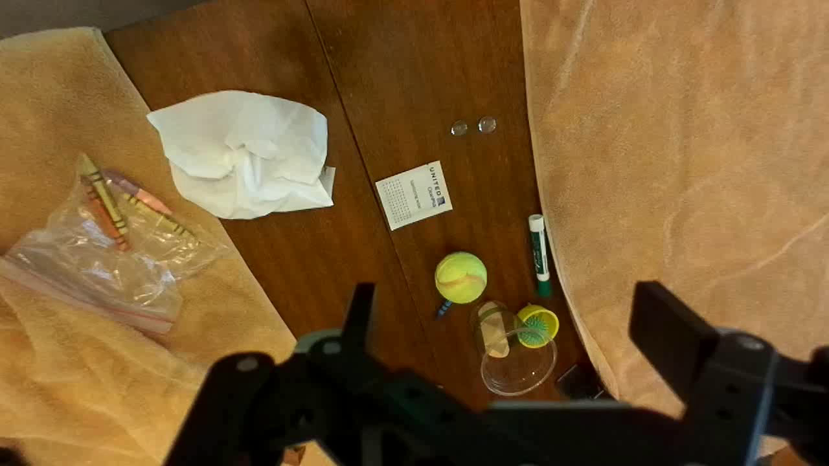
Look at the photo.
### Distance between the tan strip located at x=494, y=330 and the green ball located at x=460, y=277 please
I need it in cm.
approximately 9.5 cm

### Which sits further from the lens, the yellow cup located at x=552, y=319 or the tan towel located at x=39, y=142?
the yellow cup

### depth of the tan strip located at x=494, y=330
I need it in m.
approximately 0.604 m

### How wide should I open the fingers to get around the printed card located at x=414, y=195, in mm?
approximately 81 mm

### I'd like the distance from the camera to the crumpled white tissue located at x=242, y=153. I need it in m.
approximately 0.486 m

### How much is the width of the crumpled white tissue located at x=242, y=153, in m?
approximately 0.159 m

